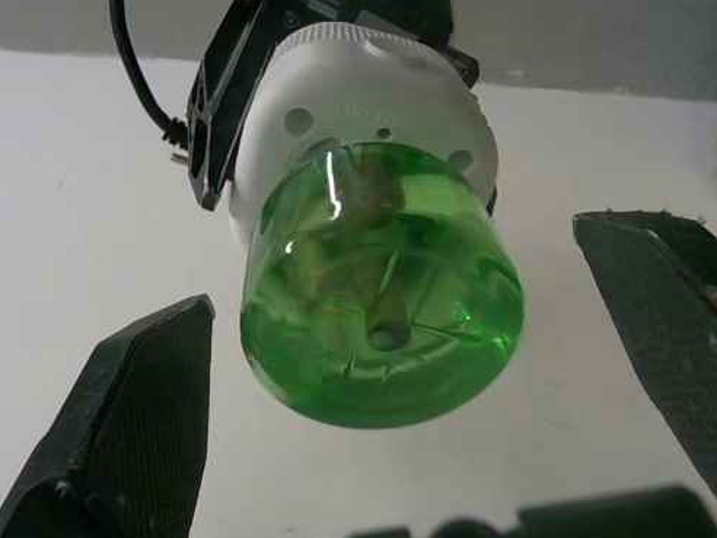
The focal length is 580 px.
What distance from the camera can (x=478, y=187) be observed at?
12.9 cm

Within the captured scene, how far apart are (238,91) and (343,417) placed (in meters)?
0.096

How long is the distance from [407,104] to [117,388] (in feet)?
0.260

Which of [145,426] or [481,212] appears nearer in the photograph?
[145,426]

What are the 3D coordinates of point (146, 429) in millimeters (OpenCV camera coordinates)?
(-28, 21, 75)

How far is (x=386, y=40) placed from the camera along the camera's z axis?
0.405ft

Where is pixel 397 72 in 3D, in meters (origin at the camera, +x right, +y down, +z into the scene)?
(0.008, -0.041, 0.118)

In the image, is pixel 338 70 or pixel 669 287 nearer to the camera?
pixel 669 287

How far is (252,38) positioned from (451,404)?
10.9 centimetres

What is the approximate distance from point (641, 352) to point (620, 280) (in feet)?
0.038

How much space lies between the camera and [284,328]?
96 millimetres

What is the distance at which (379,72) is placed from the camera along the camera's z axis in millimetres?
117

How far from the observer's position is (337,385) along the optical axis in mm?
99

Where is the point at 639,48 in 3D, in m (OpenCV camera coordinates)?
(0.257, -0.202, 0.519)

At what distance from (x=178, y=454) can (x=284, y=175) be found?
2.47 inches

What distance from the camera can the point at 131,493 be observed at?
0.229ft

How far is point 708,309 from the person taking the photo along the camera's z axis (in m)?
0.068

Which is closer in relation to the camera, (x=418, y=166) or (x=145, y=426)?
(x=145, y=426)

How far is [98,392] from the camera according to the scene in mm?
71

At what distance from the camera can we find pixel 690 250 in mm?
76
